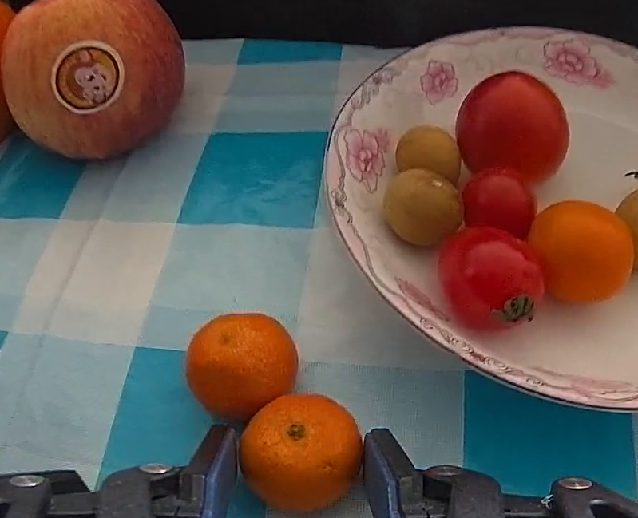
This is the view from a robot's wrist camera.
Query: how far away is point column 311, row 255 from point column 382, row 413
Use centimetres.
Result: approx 7 centimetres
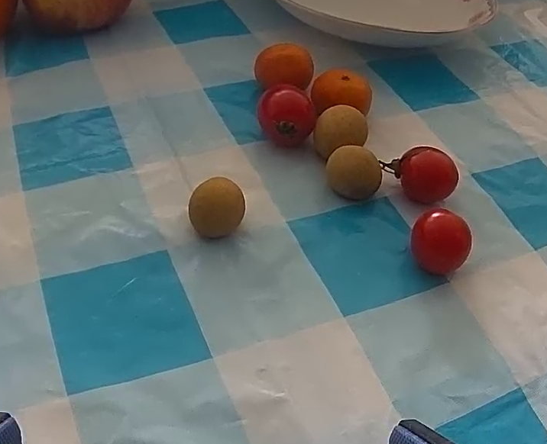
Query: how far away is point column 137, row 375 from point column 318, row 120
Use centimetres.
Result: approx 15 centimetres
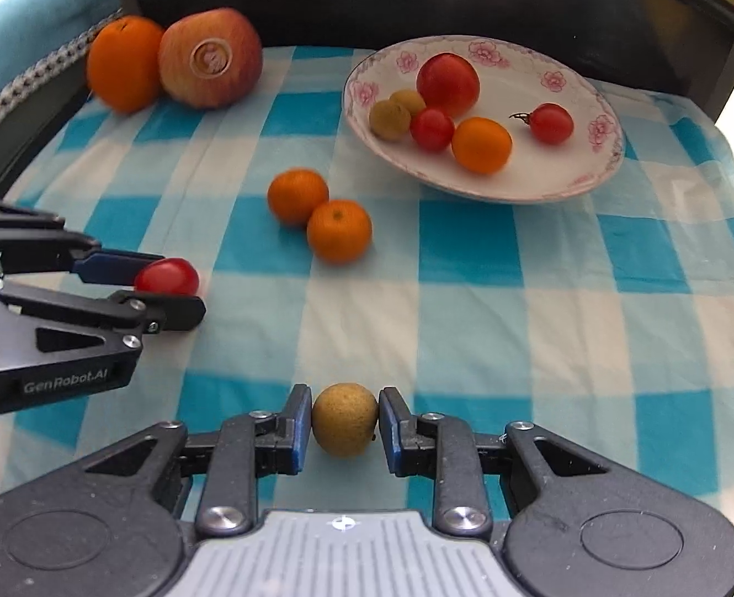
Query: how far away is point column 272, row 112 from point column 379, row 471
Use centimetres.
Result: approx 25 centimetres
